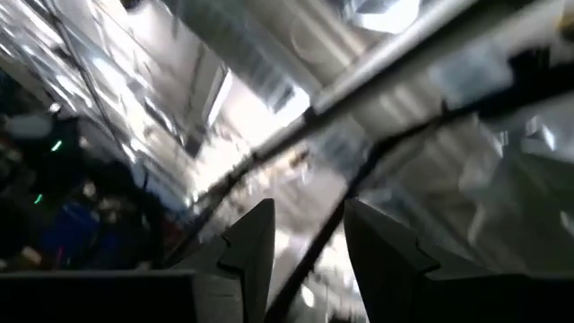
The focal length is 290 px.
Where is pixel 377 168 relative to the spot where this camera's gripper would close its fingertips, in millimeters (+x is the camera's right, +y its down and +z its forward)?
(270, -5, 813)

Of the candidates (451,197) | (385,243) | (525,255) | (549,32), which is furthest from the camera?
(451,197)

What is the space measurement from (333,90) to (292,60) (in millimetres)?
1015

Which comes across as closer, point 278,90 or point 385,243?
point 385,243

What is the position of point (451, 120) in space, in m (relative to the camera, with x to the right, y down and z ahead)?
(0.404, -0.107, 0.717)

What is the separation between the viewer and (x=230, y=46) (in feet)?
8.264

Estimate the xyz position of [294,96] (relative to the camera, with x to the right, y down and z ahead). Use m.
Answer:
(0.050, -0.585, 2.524)

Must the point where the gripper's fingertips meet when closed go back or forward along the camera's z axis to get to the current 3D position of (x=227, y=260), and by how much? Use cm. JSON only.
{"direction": "back", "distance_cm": 4.8}

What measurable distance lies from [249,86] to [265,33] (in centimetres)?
47.8

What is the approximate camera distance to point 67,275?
34 mm

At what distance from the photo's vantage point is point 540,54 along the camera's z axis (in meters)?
0.542

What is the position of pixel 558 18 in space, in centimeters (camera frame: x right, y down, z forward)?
(132.7, -71.7, 142.0)

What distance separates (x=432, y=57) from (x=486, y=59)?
45.7cm

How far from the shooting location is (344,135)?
2576mm

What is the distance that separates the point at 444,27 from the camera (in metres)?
1.042

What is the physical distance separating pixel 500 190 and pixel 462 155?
518mm

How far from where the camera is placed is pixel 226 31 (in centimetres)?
246.6

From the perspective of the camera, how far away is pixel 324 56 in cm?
233.4

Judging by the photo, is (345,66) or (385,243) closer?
(385,243)

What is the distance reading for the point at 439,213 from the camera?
279.2cm

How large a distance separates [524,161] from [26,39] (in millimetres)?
6982

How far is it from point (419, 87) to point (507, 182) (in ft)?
2.974

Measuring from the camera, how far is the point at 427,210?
2718 millimetres

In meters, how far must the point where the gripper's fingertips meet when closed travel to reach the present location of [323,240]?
0.696

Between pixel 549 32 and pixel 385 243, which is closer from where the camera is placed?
pixel 385 243

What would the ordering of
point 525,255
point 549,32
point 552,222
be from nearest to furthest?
point 549,32 → point 552,222 → point 525,255

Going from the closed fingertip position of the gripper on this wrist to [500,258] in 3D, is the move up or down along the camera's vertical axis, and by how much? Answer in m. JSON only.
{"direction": "down", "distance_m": 0.733}
